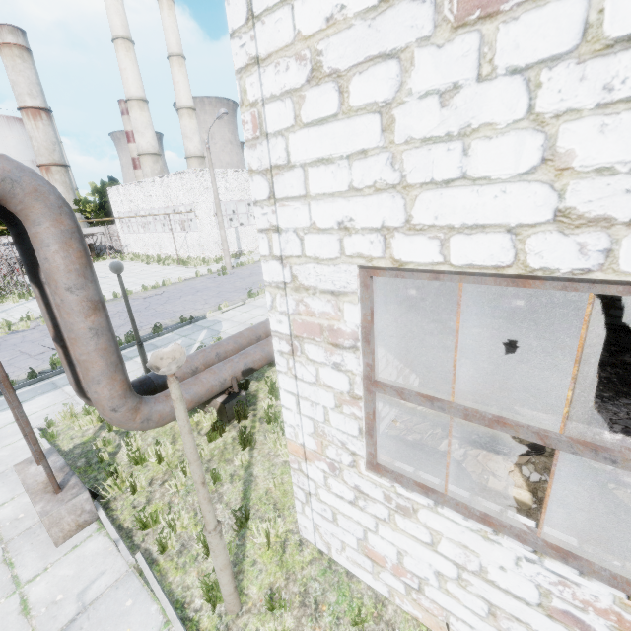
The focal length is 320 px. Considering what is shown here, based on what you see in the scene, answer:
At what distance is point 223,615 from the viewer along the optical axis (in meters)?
3.66

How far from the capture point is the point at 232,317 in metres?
13.7

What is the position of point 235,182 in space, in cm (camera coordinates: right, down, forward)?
(-770, -1271, 3023)

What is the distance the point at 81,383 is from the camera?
551 cm

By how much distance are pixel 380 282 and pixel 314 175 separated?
2490mm

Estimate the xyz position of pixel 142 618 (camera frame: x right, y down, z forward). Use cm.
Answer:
(-203, 356, 370)

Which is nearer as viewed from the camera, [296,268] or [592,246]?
[592,246]

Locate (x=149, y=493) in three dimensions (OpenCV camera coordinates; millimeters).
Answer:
(-2826, 3027, 5367)

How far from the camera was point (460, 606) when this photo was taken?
9.90 feet

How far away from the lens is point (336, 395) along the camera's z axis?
123 inches

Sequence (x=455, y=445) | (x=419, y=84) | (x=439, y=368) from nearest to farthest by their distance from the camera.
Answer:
1. (x=419, y=84)
2. (x=455, y=445)
3. (x=439, y=368)

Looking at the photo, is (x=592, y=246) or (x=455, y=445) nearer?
(x=592, y=246)

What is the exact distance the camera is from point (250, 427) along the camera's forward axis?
6766 mm

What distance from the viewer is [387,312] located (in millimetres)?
5078

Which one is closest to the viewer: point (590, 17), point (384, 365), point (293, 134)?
point (590, 17)

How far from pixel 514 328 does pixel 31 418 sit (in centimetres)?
1298

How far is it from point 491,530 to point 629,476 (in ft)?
11.7

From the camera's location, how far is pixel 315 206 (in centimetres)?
258

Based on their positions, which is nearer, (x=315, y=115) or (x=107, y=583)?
(x=315, y=115)

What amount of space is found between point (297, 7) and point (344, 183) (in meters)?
1.19

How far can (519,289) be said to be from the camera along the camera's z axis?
9.99 metres

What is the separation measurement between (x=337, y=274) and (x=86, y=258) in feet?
12.7

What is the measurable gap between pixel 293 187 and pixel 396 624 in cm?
466
